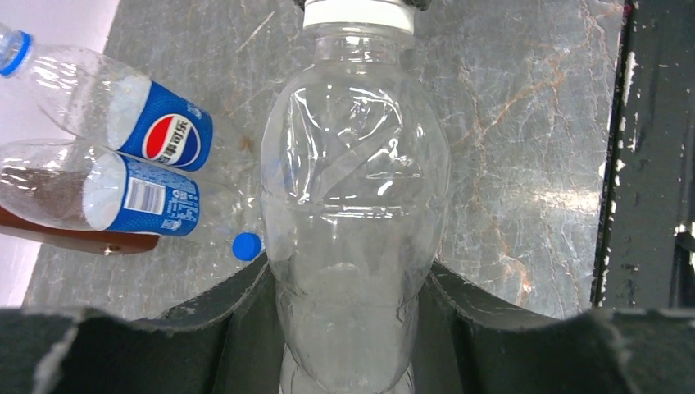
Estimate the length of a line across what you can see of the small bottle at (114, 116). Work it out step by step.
True size ≈ 6.5 cm
Edges: (103, 145), (134, 68)
Size in pixels = √((134 − 103)² + (145 − 68)²) = 83 px
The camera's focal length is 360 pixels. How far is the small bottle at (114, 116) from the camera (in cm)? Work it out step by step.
Depth = focal length × true size / size in pixels = 360 × 6.5 / 83 = 28.2 cm
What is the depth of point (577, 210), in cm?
27.6
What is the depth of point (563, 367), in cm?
4.0
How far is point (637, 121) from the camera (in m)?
0.27
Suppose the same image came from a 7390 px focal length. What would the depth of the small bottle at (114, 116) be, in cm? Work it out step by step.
Depth = focal length × true size / size in pixels = 7390 × 6.5 / 83 = 578.7 cm
